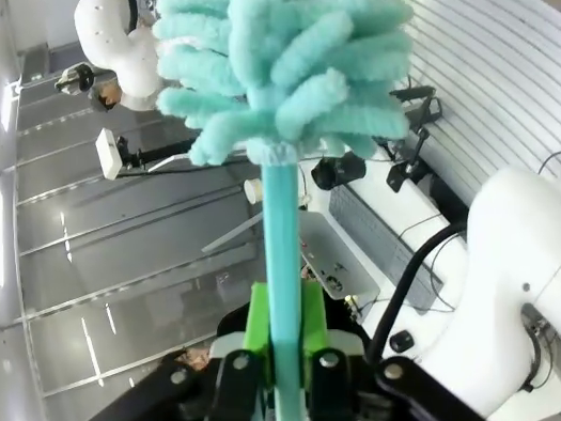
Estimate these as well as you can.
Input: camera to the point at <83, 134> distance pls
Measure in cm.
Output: Depth: 386.1 cm.
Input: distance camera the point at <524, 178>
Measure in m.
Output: It's roughly 0.321 m from the lens.
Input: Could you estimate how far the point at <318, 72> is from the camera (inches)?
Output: Approximately 3.7 in.
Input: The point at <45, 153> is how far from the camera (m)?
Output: Maybe 3.551 m.
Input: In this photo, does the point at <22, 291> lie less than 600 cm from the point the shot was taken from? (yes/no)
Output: Yes.
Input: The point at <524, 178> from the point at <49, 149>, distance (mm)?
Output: Close to 4301 mm.
